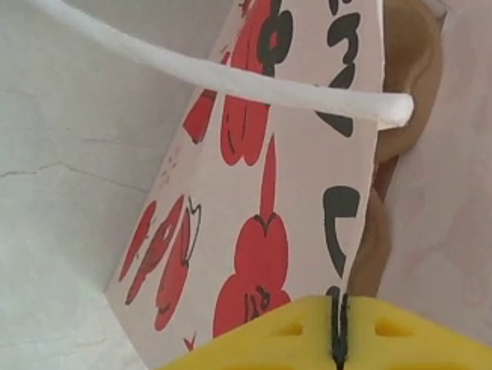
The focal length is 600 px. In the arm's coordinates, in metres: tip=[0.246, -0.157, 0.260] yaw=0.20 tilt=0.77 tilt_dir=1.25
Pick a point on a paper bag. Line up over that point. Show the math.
Paper bag: at (251, 222)
Where the gripper would land: (265, 305)
Gap right in the picture ≈ -0.004 m
Gap up in the picture ≈ 0.017 m
Picture right, in the arm's axes = (cos(yaw), sin(yaw)) = (cos(0.20), sin(0.20)) = (0.980, 0.199)
Picture up, in the arm's axes = (-sin(yaw), cos(yaw)) = (-0.199, 0.980)
Move = gap right × picture right + gap up × picture up = -0.004 × (0.980, 0.199) + 0.017 × (-0.199, 0.980) = (-0.007, 0.016) m
Goal = tip + move = (0.246, -0.157) + (-0.007, 0.016) = (0.239, -0.141) m
Distance to move = √((-0.007)² + 0.016²) = 0.017 m
Lined up before the move (within 0.02 m)? 0.017 < 0.02, so yes
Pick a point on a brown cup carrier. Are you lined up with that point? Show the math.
Brown cup carrier: at (412, 29)
Where the gripper would land: (265, 305)
Gap right in the picture ≈ 0.132 m
Gap up in the picture ≈ 0.123 m
Picture right, in the arm's axes = (cos(yaw), sin(yaw)) = (cos(0.20), sin(0.20)) = (0.980, 0.199)
Picture up, in the arm's axes = (-sin(yaw), cos(yaw)) = (-0.199, 0.980)
Move = gap right × picture right + gap up × picture up = 0.132 × (0.980, 0.199) + 0.123 × (-0.199, 0.980) = (0.105, 0.147) m
Goal = tip + move = (0.246, -0.157) + (0.105, 0.147) = (0.351, -0.010) m
Distance to move = √(0.105² + 0.147²) = 0.181 m
Lined up (within 0.02 m)? 0.181 ≥ 0.02, so no
